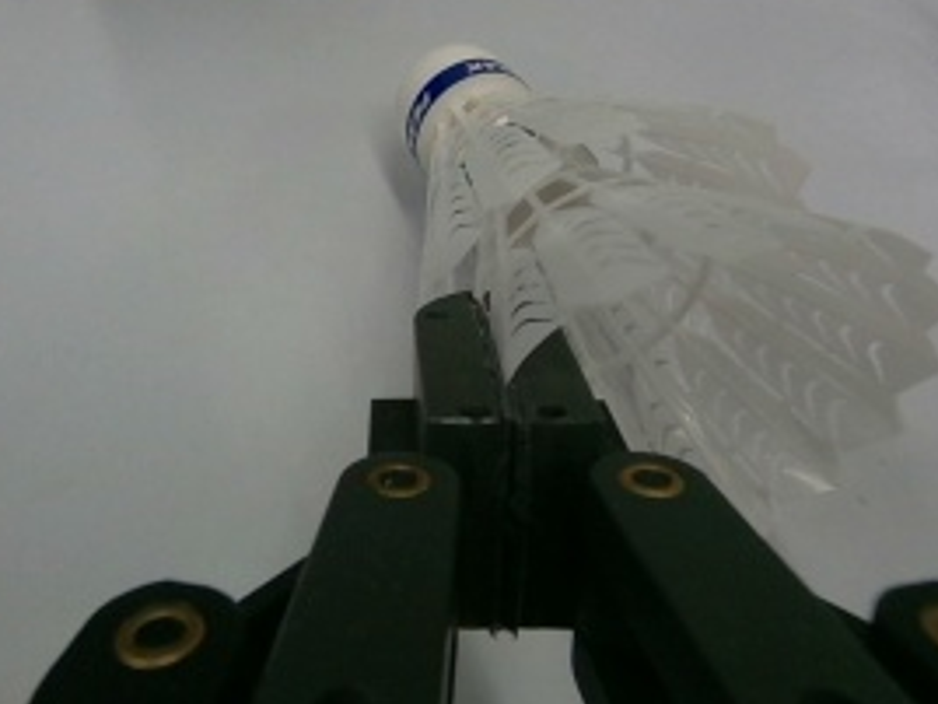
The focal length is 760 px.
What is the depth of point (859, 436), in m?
0.118
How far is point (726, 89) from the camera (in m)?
0.185
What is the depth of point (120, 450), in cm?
12.7
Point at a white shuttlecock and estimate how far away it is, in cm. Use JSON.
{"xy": [743, 309], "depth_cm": 10.8}
